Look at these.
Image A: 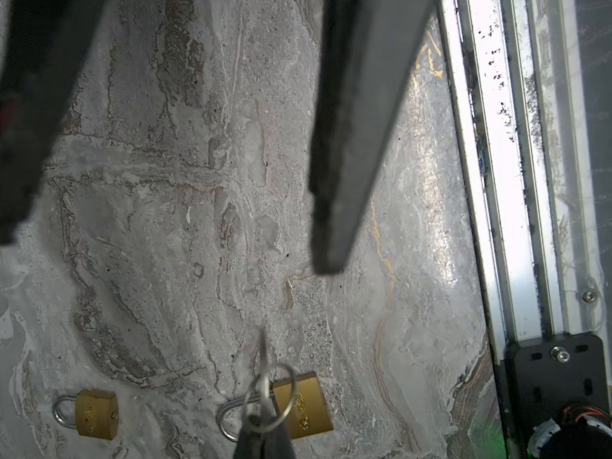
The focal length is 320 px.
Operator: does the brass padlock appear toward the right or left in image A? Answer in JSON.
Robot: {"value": "left"}
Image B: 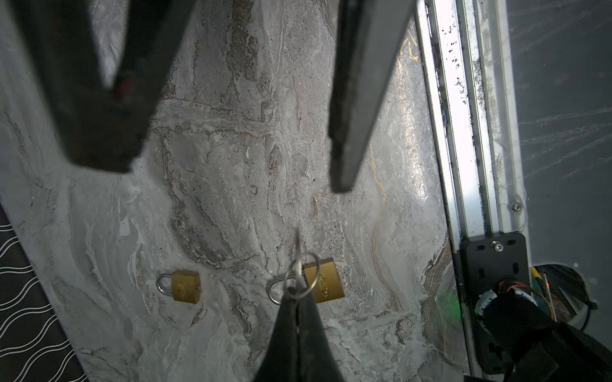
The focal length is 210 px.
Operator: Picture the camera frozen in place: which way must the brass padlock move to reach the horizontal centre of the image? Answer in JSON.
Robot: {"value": "right"}
